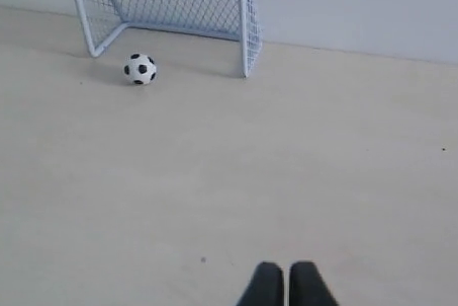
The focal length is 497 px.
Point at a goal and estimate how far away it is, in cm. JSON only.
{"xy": [165, 3], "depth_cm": 63.9}
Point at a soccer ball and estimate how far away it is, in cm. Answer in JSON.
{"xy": [140, 69], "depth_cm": 57.3}
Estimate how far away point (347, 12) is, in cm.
60.9
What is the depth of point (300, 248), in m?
0.42
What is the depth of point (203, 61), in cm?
62.1
